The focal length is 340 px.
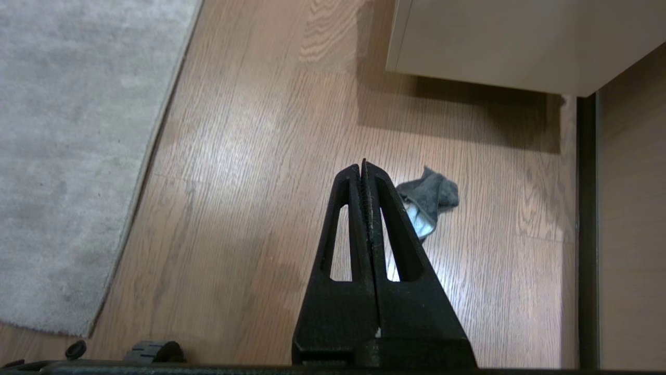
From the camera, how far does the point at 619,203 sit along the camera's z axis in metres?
0.574

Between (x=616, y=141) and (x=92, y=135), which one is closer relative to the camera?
(x=616, y=141)

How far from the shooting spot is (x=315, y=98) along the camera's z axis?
2.448 ft

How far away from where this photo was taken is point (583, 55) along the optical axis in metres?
0.526

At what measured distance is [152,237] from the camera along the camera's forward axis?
681mm

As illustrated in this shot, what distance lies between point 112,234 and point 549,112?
95.8 centimetres

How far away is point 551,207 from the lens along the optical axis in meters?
0.669

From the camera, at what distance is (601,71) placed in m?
0.551

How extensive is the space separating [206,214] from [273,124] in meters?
0.237

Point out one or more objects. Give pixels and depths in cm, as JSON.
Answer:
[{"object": "cloth", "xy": [435, 195], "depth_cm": 62.0}, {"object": "floor", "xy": [250, 157], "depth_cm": 71.6}]

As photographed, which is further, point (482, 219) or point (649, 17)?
point (482, 219)

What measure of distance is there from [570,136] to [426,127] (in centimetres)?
31.3

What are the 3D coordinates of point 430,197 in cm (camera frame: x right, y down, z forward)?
(17.8, 2.2, 61.8)

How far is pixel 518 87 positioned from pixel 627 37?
16.4cm

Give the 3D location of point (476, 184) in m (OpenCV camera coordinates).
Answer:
(0.294, -0.003, 0.689)

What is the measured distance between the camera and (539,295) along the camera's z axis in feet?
2.051

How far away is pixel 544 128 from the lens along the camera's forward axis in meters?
0.722
